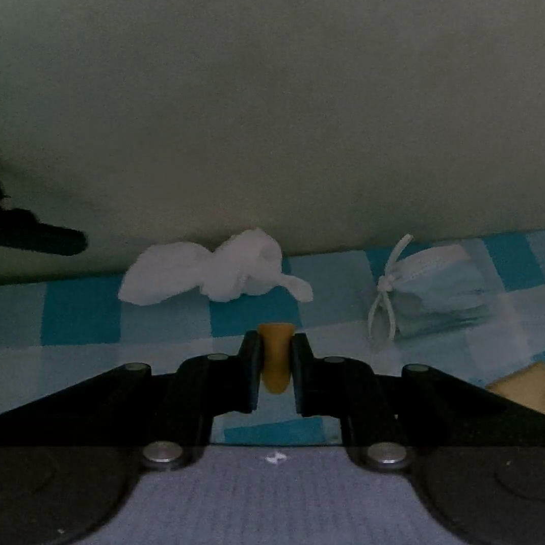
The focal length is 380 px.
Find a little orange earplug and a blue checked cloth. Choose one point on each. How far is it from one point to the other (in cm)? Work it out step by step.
Little orange earplug: at (275, 356), depth ≈ 13.6 cm
Blue checked cloth: at (85, 312), depth ≈ 21.1 cm
Offset in the image plane ≈ 11.8 cm
Depth offset = 21.1 − 13.6 = 7.5 cm
Distance = √(offset in the image plane² + depth offset²) = √(11.8² + 7.5²) = 14.0 cm
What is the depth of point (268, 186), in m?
0.196
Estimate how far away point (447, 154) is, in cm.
19.6
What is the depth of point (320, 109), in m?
0.159
